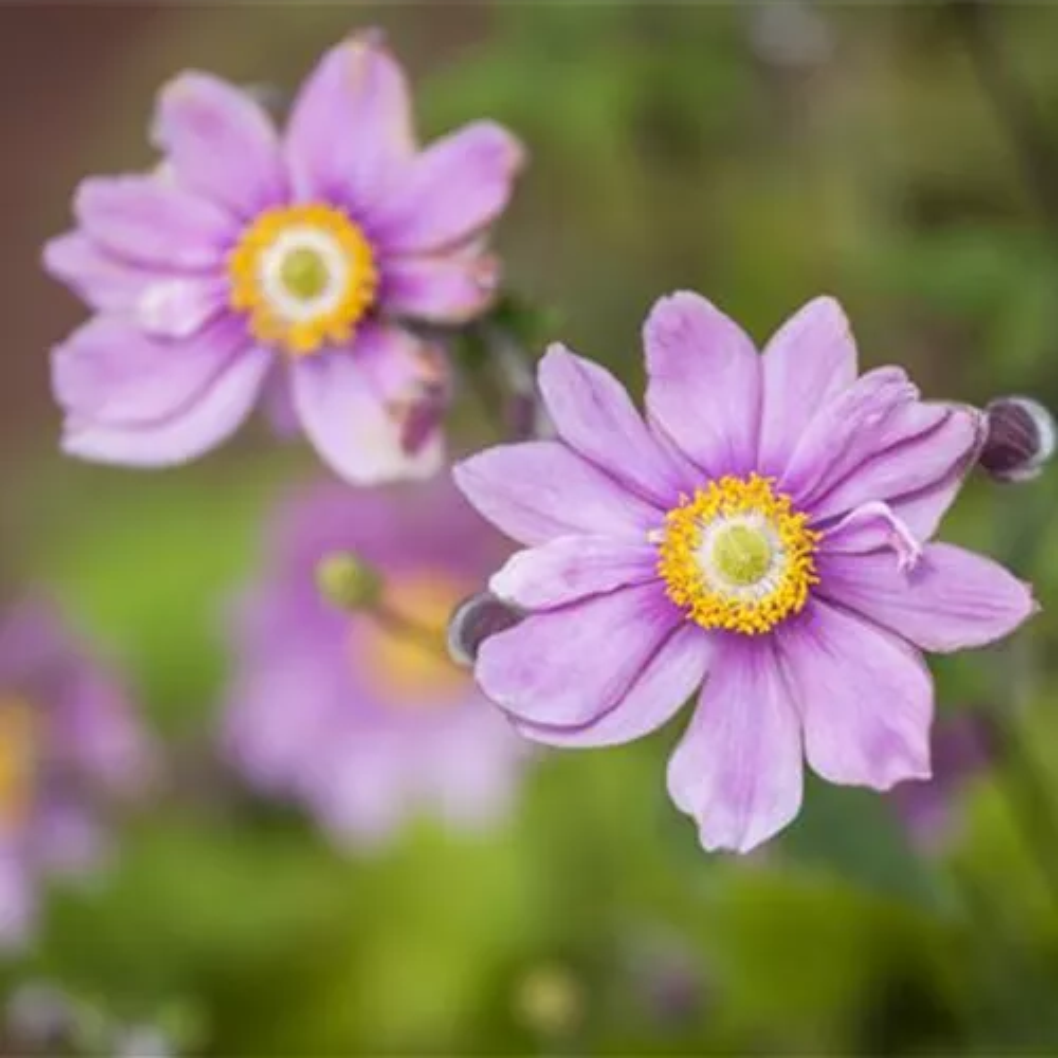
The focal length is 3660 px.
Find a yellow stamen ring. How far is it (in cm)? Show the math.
Pixel: (737, 555)
Endpoints: (665, 519), (807, 591)
Span in the image = √((807 - 665)² + (591 - 519)²) = 159 px
Actual span ≈ 1.8 cm
Distance from the camera = focal length · actual span / span in the image = 3660 · 1.8 / 159 = 41.4 cm
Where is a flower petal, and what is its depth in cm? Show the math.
Pixel: (739, 750)
Endpoints: (731, 849), (750, 637)
Span in the image = √((750 - 731)² + (849 - 637)²) = 213 px
Actual span ≈ 2.4 cm
Distance from the camera = focal length · actual span / span in the image = 3660 · 2.4 / 213 = 41.2 cm
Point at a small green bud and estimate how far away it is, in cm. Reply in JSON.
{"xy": [348, 580], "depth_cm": 46.8}
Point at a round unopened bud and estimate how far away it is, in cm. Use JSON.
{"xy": [477, 625], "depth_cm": 42.1}
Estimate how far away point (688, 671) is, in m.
0.416
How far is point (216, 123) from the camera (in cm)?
46.1
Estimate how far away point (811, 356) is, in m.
0.409
